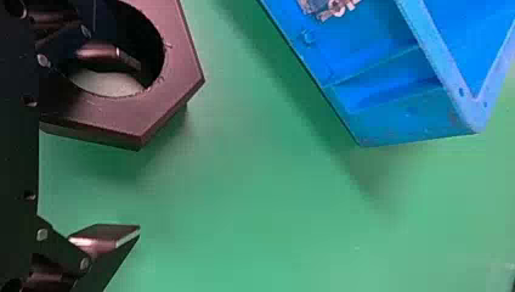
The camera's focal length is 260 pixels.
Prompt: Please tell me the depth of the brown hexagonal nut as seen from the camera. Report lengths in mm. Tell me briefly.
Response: 138mm, roughly.

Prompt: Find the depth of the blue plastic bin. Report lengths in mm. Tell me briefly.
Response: Approximately 196mm.

